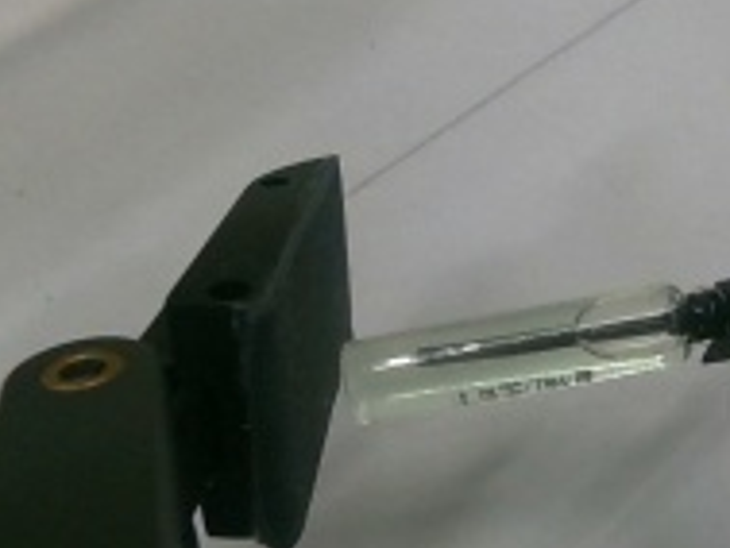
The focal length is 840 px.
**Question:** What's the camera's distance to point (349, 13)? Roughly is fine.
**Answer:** About 16 centimetres

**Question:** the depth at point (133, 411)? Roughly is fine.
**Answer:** About 7 centimetres

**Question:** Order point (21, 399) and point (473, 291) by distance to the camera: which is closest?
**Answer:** Point (21, 399)

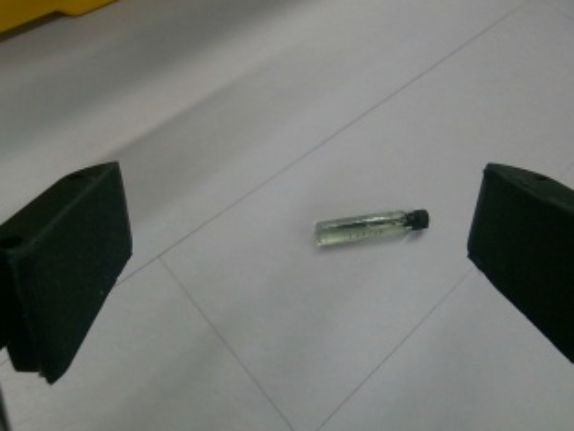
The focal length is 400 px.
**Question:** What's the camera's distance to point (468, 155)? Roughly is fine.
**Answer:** About 21 centimetres

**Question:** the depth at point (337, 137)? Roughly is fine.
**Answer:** About 21 centimetres

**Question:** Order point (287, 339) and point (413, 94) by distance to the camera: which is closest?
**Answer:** Point (287, 339)

